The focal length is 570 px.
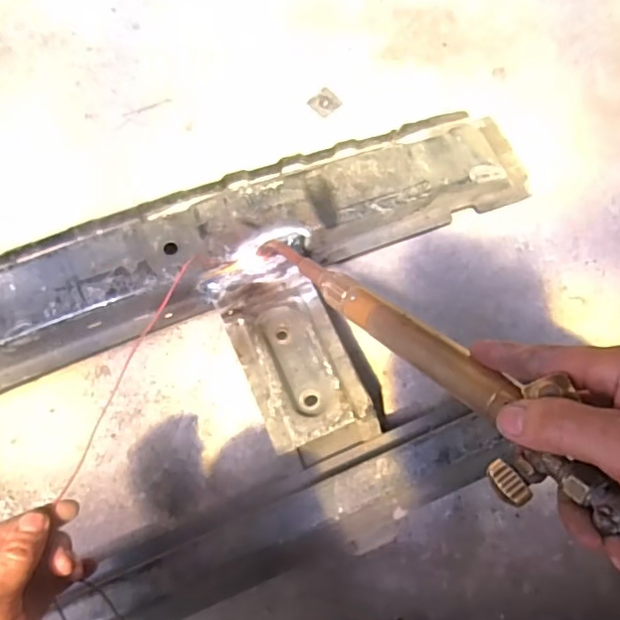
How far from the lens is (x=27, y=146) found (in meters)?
0.675

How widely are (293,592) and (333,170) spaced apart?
0.409 metres

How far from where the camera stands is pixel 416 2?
74.0 cm

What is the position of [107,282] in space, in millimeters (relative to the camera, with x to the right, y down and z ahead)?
(-185, -25, 518)

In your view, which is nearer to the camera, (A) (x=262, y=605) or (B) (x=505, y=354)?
(B) (x=505, y=354)

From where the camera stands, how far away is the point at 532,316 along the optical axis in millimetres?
618

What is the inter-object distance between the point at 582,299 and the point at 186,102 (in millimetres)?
522

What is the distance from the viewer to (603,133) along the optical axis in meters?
0.686

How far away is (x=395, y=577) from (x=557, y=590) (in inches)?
5.92

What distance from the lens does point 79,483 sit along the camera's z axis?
1.858ft

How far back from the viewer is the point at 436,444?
19.16 inches

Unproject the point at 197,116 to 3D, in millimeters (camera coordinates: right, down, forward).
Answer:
(-139, -238, 699)

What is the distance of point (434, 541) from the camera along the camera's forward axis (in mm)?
553

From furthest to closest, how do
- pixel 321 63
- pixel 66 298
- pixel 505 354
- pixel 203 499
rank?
pixel 321 63 → pixel 203 499 → pixel 66 298 → pixel 505 354

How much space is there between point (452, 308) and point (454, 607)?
0.296 meters

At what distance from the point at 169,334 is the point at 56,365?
118 mm

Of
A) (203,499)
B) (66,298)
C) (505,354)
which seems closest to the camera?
(505,354)

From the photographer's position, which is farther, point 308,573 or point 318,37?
point 318,37

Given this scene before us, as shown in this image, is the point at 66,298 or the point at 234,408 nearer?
the point at 66,298

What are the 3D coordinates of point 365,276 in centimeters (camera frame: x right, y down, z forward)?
(6.1, -3.7, 62.9)

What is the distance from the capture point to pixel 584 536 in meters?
0.262

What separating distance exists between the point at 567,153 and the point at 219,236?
0.437 meters

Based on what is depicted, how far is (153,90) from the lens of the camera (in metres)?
0.710
